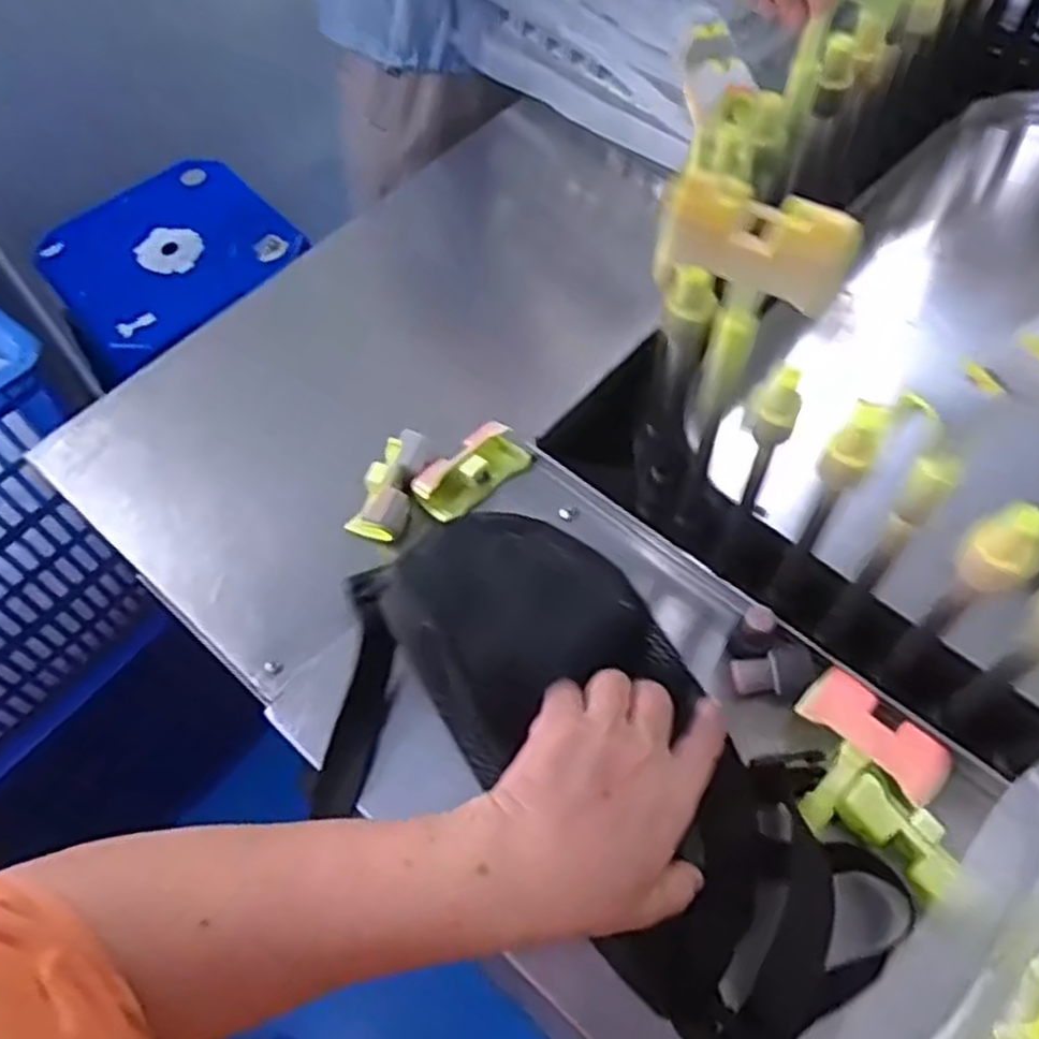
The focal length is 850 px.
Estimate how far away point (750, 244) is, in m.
0.338
